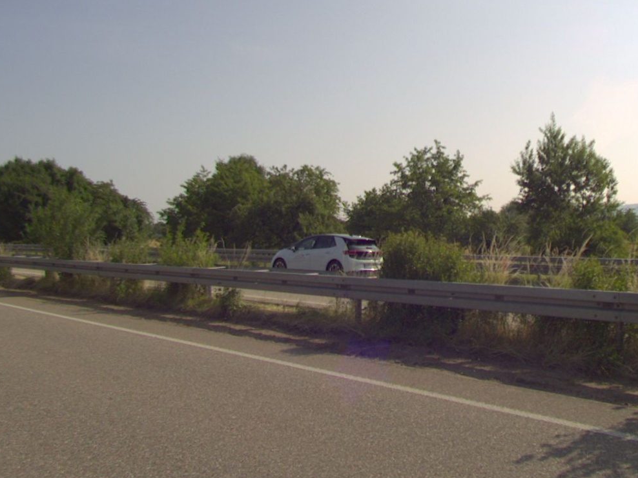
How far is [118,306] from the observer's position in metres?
13.9

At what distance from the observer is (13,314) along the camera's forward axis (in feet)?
40.6

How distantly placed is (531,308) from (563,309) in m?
0.38

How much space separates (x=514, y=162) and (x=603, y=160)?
19.2 feet

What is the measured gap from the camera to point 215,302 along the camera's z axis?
11.8m

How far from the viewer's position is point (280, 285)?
33.6 feet

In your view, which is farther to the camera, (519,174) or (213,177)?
(213,177)

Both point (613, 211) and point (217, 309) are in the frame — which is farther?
point (613, 211)

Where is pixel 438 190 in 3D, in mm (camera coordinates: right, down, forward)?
(7059, -2752, 37330)

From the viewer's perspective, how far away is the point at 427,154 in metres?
38.9

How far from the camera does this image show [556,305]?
6.59 meters

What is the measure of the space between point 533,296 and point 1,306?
36.9 ft

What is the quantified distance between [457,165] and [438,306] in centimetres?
3049

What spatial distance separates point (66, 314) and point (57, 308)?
126cm

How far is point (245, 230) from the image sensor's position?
43477 mm

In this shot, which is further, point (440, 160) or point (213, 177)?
point (213, 177)

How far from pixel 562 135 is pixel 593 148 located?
3.34m

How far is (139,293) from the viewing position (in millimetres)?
14119

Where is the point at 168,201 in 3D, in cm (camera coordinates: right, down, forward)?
(-1161, -288, 5264)

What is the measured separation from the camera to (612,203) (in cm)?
3804

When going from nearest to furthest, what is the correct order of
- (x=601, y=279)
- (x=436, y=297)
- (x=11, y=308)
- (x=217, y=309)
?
(x=601, y=279) → (x=436, y=297) → (x=217, y=309) → (x=11, y=308)

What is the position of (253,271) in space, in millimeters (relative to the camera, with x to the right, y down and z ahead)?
(-1113, 560, 11570)

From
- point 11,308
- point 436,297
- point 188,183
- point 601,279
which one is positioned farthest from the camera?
point 188,183
